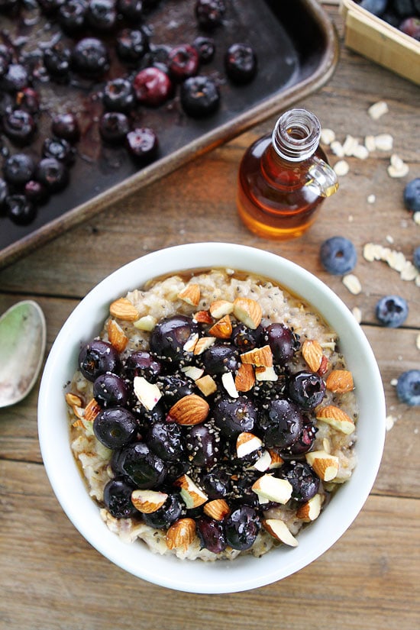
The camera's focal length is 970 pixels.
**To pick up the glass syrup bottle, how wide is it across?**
1.8 in

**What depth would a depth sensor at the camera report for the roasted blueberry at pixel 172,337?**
16.0 in

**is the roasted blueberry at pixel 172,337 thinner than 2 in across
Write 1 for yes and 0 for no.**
1

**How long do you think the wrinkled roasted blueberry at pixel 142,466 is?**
0.8 in

